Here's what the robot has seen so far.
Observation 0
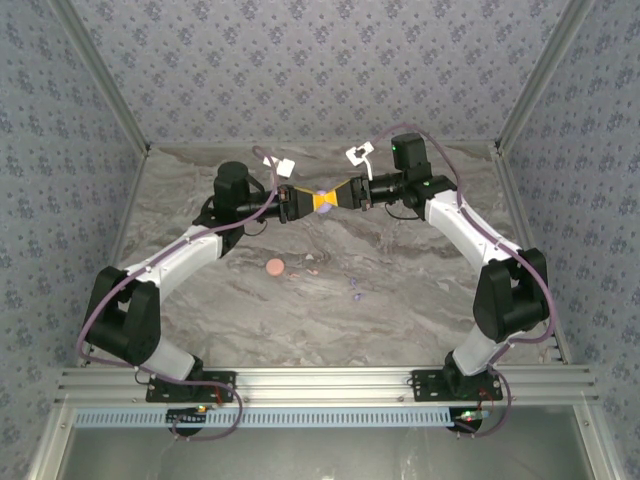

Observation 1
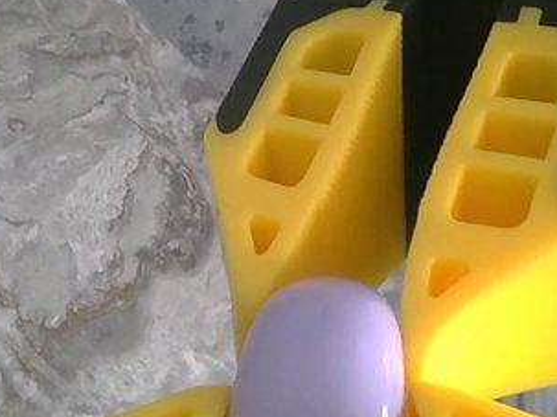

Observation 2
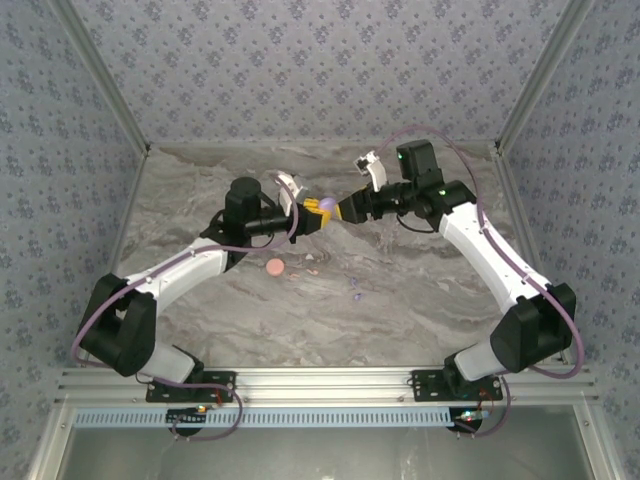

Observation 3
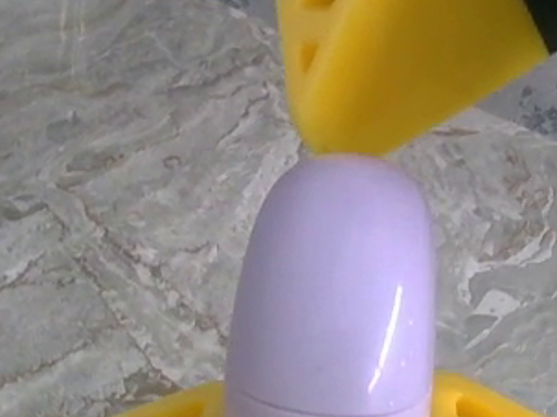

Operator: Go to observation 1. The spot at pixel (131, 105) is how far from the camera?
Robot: Roughly 573 mm.
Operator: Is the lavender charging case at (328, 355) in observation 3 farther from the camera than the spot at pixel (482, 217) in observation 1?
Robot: No.
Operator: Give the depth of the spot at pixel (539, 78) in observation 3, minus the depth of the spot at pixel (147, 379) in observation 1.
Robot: 241 mm.
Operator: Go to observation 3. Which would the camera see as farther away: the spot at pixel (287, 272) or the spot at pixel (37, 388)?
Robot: The spot at pixel (37, 388).
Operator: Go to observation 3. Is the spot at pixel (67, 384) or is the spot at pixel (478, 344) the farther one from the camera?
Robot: The spot at pixel (478, 344).
